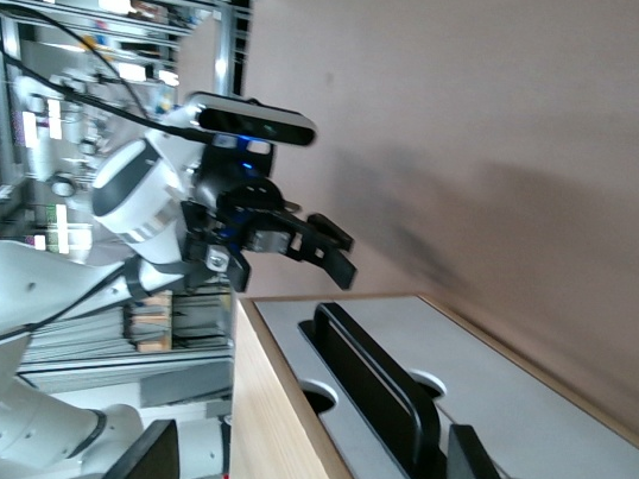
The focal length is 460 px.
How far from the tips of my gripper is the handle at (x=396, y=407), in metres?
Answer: 0.101 metres
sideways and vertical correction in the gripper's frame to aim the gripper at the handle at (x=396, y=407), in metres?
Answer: right 0.039 metres, down 0.029 metres
